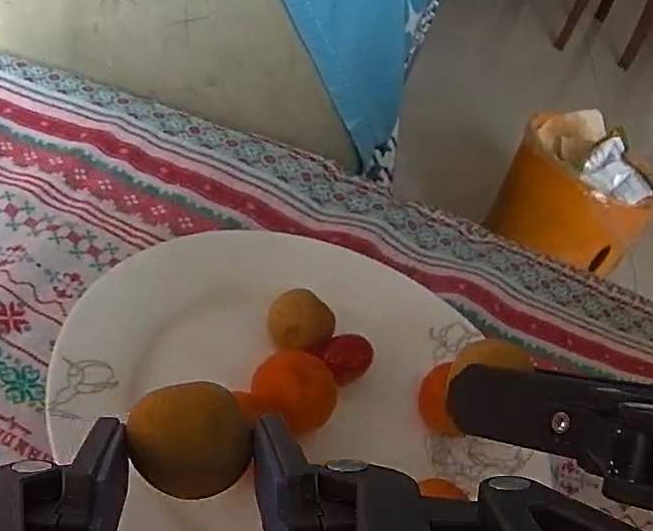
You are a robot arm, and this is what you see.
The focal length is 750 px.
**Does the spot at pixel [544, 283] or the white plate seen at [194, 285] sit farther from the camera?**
spot at pixel [544, 283]

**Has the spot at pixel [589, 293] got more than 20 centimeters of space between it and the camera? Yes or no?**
yes

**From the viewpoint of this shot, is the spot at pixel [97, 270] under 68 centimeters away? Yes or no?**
yes

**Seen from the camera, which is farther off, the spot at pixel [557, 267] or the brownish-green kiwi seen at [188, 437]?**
spot at pixel [557, 267]

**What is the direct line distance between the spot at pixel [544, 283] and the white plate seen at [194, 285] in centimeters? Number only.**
21.0

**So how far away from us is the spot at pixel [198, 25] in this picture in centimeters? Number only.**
38.8

